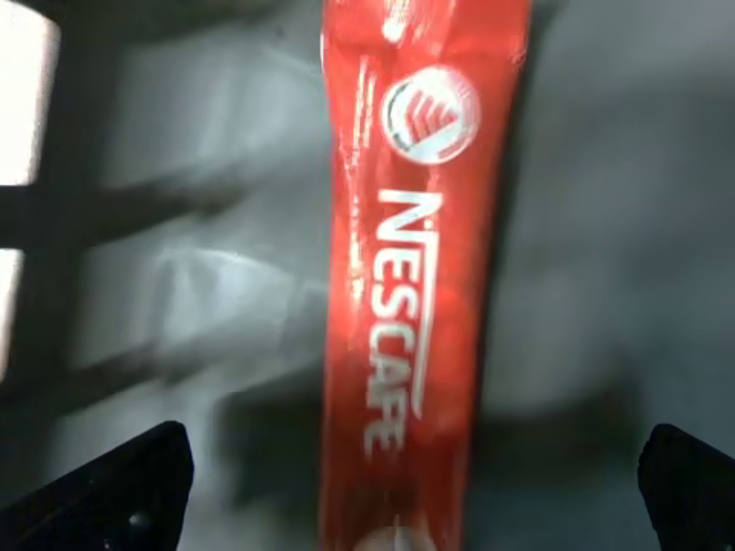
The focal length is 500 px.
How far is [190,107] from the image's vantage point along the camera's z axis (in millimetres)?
90

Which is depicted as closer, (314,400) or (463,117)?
(463,117)

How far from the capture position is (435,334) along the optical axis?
8.5 centimetres

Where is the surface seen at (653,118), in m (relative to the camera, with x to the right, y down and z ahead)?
(0.050, -0.028, 0.083)

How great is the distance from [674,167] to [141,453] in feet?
0.347

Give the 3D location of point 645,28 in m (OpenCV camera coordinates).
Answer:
(0.048, -0.043, 0.081)

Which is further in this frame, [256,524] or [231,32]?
[256,524]

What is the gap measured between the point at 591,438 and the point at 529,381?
0.057 ft

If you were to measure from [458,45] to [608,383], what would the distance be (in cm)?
6.8

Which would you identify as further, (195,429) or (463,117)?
(195,429)

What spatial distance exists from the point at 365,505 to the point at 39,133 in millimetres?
82

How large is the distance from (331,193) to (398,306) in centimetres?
2.3

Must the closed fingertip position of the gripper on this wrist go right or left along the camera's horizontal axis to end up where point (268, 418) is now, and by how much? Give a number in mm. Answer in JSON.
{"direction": "left", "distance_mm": 28}

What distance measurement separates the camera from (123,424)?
4.12 inches

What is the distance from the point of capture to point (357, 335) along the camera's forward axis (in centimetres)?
8.7

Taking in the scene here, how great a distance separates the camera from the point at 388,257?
0.083 metres

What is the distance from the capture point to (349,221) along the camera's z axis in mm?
84

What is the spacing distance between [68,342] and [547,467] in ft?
0.310

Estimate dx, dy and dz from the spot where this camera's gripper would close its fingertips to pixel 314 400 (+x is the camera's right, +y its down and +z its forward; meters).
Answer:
(-0.018, -0.009, 0.006)

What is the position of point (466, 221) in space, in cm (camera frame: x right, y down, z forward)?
(1.7, -0.9, 8.2)

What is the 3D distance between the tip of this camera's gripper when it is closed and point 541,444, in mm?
27

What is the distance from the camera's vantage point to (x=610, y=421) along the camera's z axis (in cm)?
9.3

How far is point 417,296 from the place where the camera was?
0.084 metres

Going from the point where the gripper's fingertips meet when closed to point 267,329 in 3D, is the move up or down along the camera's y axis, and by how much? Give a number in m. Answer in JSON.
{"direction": "up", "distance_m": 0.023}

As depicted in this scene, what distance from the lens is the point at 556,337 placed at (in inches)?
3.62
